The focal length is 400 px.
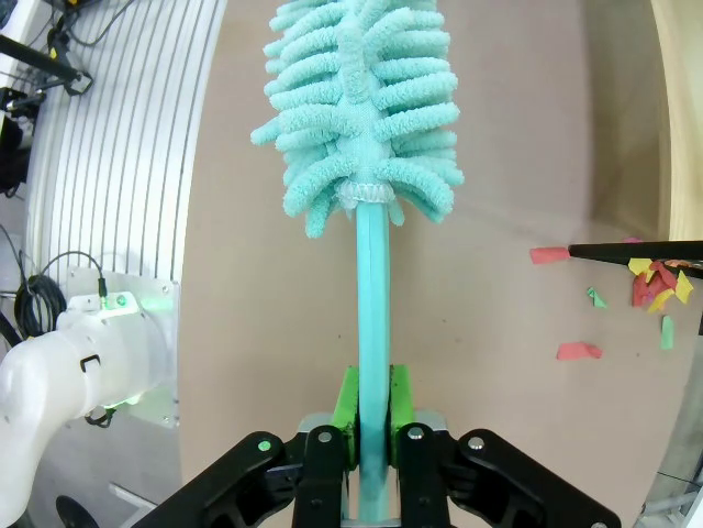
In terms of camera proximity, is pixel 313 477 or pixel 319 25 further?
pixel 319 25

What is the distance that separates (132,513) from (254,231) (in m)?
1.688

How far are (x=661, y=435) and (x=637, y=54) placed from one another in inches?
17.66

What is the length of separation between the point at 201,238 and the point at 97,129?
15.49 inches

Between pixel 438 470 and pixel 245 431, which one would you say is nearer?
pixel 438 470

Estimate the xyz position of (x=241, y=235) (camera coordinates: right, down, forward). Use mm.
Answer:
(-112, -37, 389)

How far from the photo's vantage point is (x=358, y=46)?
4.08 inches

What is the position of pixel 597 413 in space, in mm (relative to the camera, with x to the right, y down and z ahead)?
(266, 152, 352)

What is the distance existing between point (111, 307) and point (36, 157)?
381 mm

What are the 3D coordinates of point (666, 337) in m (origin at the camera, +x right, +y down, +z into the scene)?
(0.348, 0.071, 0.334)

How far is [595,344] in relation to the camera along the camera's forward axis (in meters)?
0.349

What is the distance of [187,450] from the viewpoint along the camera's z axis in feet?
1.368

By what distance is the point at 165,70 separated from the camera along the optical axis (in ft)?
1.756

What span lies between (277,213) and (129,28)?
1.735 feet

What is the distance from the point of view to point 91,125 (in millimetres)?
560

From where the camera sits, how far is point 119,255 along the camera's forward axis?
1.857ft

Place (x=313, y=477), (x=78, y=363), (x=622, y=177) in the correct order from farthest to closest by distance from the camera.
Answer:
(x=78, y=363) > (x=622, y=177) > (x=313, y=477)

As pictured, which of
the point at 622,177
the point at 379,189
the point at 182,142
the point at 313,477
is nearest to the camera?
the point at 313,477

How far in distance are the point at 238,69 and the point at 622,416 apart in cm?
57.0

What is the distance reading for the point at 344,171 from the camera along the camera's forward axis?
0.356ft

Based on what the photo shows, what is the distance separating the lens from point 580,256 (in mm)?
343

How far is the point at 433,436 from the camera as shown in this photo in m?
0.101
